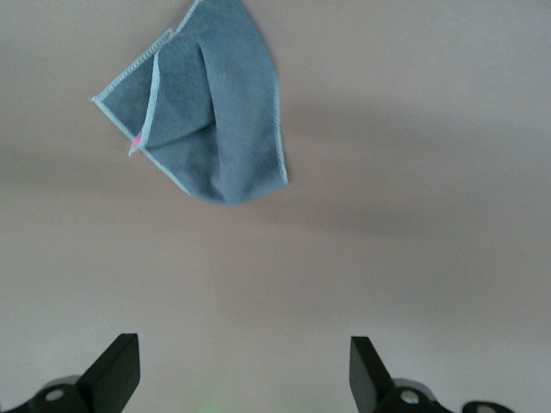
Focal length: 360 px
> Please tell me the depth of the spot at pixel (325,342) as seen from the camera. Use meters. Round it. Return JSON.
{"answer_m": 0.51}
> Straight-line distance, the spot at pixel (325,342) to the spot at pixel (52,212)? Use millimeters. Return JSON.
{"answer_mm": 386}
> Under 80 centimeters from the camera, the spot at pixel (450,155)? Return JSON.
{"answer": true}
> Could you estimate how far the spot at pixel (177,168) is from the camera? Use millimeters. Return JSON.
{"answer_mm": 378}
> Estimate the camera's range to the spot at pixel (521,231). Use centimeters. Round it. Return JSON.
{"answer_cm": 45}
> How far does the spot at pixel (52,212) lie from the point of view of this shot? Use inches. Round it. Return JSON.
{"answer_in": 15}
